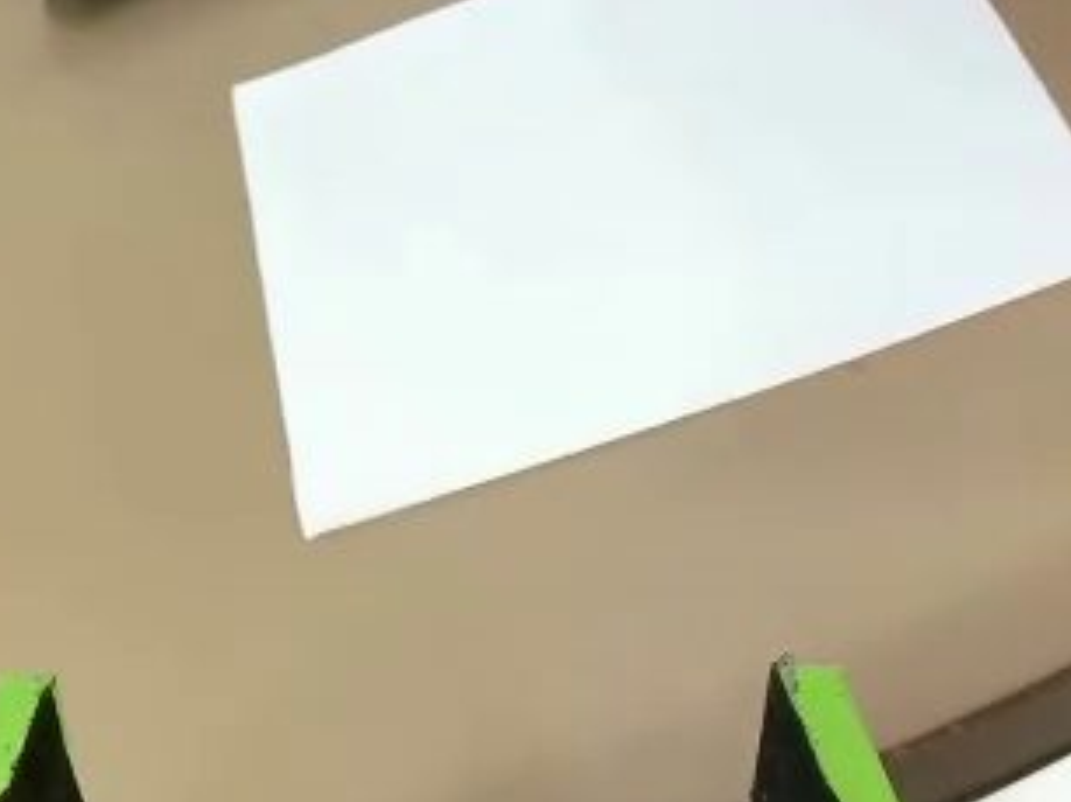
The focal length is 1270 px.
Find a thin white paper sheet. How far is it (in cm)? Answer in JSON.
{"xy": [747, 145], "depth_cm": 44.3}
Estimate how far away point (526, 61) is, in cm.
49.5
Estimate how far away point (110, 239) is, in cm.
51.9
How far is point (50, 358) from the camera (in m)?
0.498
